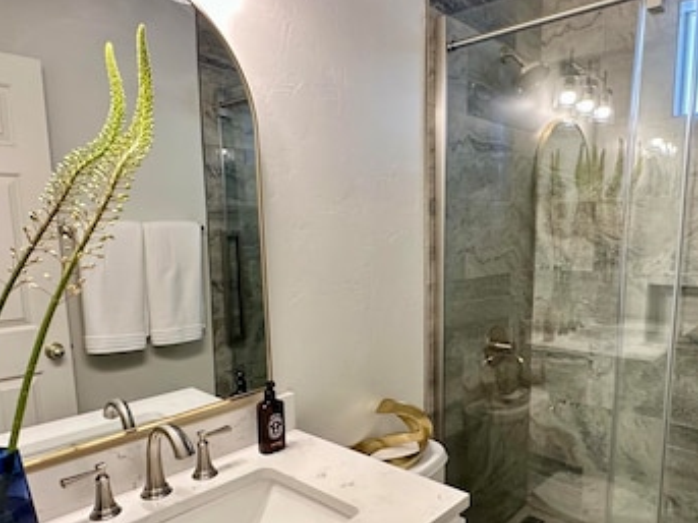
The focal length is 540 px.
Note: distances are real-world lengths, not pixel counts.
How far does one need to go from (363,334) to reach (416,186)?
51 cm

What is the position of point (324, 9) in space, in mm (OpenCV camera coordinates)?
(-51, -626, 1437)

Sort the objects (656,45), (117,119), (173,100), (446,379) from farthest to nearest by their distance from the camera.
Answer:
(446,379) > (656,45) > (173,100) > (117,119)

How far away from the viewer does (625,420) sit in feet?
5.67

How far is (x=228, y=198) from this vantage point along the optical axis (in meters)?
1.25

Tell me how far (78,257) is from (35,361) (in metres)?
0.18

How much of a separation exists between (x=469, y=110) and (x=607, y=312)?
0.87 m

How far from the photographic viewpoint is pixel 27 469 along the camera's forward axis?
945 millimetres

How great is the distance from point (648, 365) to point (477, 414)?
2.14ft

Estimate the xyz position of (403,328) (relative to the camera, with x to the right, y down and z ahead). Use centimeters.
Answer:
(18, 22, 171)

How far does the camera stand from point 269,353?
132 centimetres

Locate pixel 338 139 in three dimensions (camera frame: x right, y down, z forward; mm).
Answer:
(-18, -316, 1478)

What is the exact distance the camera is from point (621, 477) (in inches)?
67.4

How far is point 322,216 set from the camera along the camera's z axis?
1445 mm

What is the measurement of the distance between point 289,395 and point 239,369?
0.15 metres

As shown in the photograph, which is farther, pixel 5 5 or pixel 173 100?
pixel 173 100

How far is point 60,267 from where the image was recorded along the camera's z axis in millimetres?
998

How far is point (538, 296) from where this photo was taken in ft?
6.97

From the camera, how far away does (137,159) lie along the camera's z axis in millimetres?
928

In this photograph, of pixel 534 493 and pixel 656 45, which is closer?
pixel 656 45

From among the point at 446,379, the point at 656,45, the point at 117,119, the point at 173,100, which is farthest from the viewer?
the point at 446,379

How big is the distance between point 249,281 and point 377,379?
56 cm
